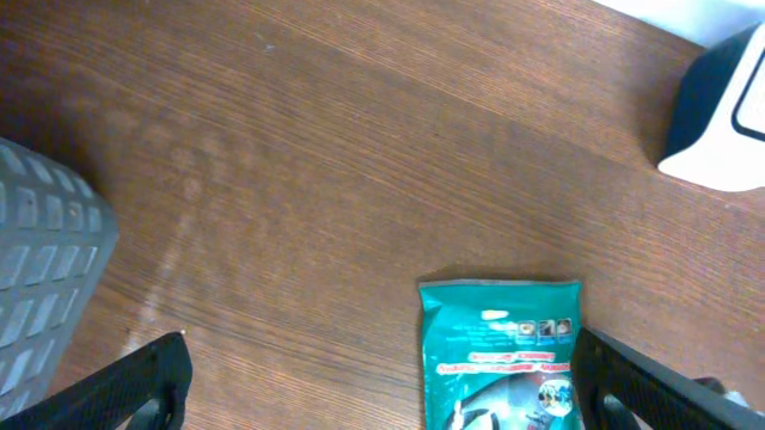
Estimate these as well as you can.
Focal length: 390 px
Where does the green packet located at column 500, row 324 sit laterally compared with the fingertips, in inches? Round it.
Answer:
right by 4 inches
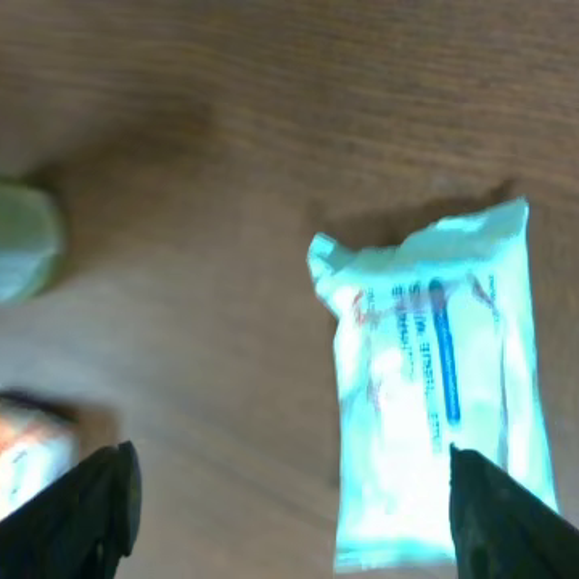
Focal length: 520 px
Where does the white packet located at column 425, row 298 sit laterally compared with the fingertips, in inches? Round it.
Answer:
right by 2 inches
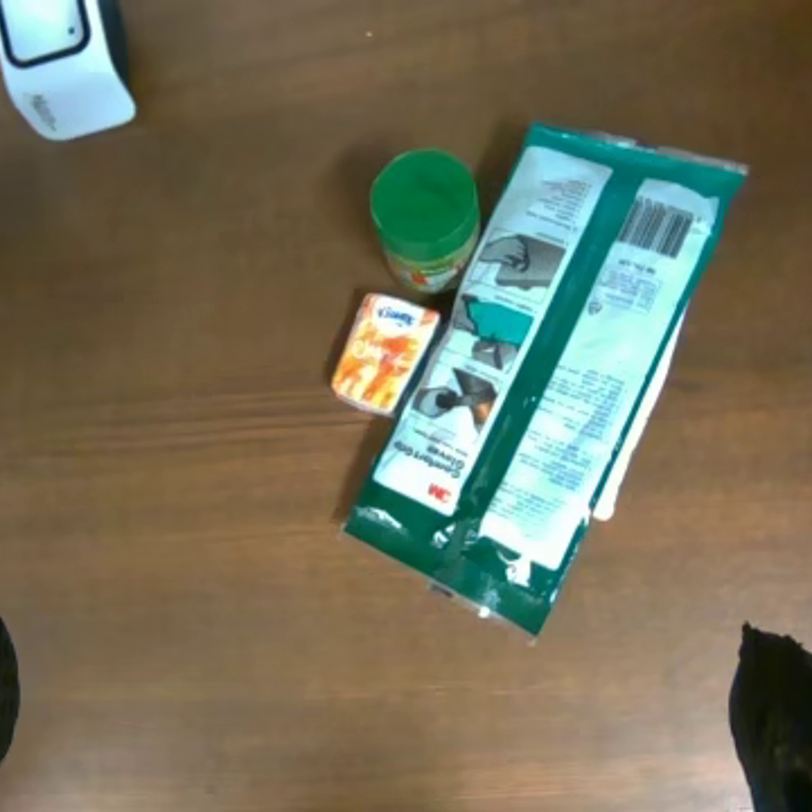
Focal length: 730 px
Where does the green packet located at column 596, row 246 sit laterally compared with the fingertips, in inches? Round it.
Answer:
right by 6 inches
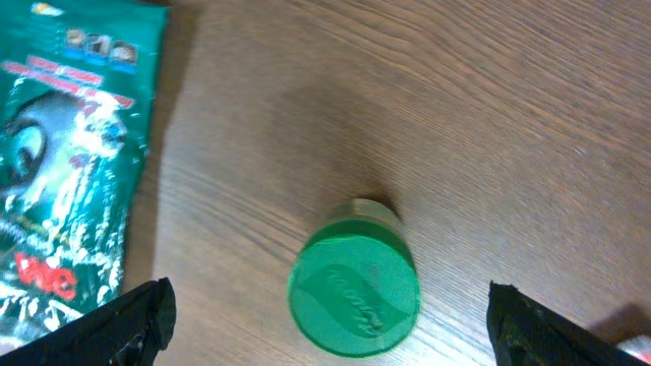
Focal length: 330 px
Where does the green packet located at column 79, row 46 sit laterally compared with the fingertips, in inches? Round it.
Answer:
left by 7 inches
